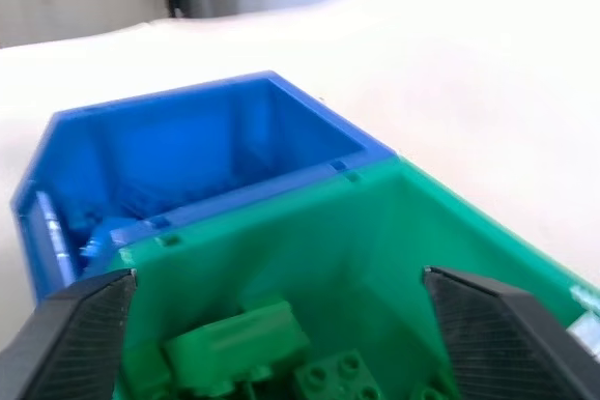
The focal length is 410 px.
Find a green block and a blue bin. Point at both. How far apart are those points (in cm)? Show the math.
Green block: pixel (338, 389), depth ≈ 17.3 cm
Blue bin: pixel (124, 171), depth ≈ 26.0 cm
Offset in the image plane ≈ 16.1 cm
Depth offset = 26.0 − 17.3 = 8.7 cm
Distance = √(offset in the image plane² + depth offset²) = √(16.1² + 8.7²) = 18.3 cm
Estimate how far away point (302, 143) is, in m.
0.27
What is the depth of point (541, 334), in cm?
6.5
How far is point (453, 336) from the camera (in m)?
0.09
